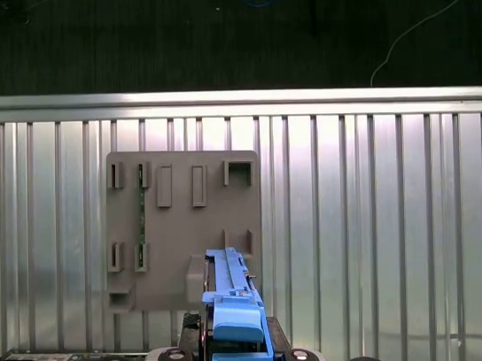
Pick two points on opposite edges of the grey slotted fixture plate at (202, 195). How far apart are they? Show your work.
Actual size ≈ 20.8 cm
Opposite edges: (107, 232), (260, 230)
Size in pixels = sqrt((260 - 107)^2 + (232 - 230)^2) = 153 px
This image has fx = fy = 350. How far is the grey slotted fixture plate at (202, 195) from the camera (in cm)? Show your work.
Distance = focal length * actual size / size in pixels = 350 * 20.8 / 153 = 47.6 cm
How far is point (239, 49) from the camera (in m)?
1.30
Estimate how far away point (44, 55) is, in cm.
130.6
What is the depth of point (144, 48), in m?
1.30
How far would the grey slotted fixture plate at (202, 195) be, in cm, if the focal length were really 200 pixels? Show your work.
Distance = focal length * actual size / size in pixels = 200 * 20.8 / 153 = 27.2 cm
